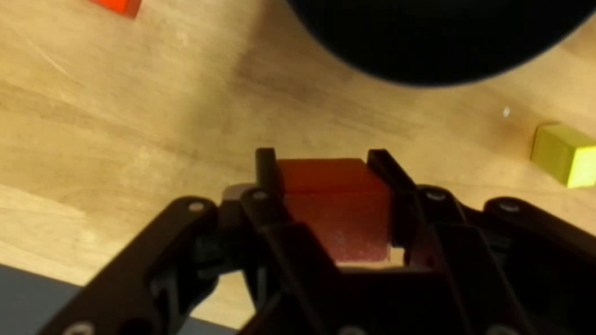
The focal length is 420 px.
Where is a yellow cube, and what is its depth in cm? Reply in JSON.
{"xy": [567, 153], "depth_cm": 26.2}
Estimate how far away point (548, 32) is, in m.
0.20
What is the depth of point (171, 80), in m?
0.26
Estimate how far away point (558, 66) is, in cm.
26.9
